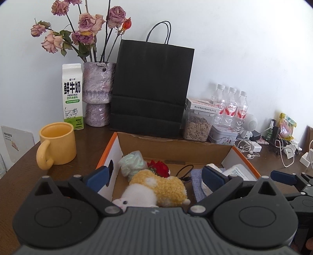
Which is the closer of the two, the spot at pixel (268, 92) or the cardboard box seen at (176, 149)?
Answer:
the cardboard box seen at (176, 149)
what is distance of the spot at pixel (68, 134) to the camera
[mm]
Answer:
around 292 millimeters
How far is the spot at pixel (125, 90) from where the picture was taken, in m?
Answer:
around 0.473 meters
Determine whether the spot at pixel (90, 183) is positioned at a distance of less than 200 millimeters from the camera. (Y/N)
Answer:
Y
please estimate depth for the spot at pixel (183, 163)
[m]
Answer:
around 0.382 meters
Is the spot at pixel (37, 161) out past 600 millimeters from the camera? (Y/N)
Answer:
N
